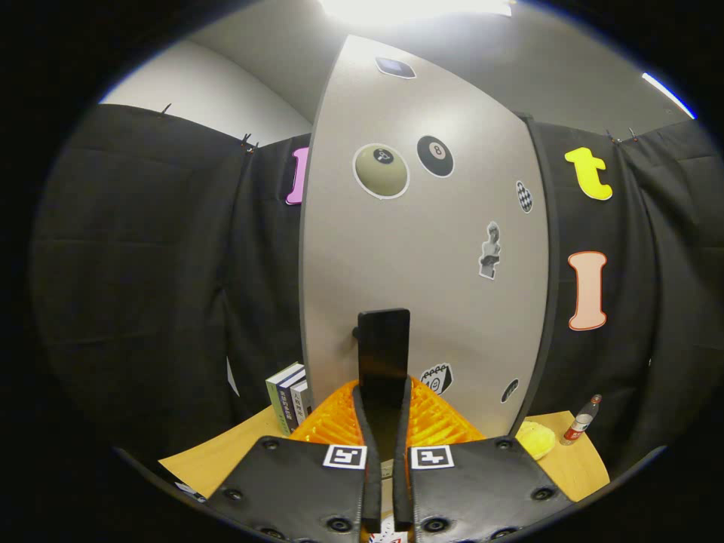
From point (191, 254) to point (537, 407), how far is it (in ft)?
4.55

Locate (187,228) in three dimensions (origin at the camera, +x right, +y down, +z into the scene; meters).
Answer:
(-0.669, -0.193, 0.754)

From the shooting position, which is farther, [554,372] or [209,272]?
[209,272]

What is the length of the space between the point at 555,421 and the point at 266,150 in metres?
1.65

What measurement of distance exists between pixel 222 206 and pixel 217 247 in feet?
0.65

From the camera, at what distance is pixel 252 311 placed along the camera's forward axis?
0.87m

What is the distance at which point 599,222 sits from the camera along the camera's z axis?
19.48 inches

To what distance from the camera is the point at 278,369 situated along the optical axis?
83.4 cm

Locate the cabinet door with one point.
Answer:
(423, 248)

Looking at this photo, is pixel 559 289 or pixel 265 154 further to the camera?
pixel 265 154

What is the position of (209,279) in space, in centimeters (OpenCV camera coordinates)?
(-59.6, 2.8, 83.0)

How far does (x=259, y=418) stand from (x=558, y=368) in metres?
1.00

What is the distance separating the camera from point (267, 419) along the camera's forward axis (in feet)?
2.08

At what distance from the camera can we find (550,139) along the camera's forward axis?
1.822ft

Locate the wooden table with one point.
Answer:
(581, 468)

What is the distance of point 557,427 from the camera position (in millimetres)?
427

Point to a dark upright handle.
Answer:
(384,351)

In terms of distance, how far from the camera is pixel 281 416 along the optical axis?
0.54 metres

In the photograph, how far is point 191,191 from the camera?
0.75 m

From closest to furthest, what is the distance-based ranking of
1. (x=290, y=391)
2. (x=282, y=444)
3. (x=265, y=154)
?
(x=282, y=444) < (x=290, y=391) < (x=265, y=154)

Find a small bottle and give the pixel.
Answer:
(581, 421)
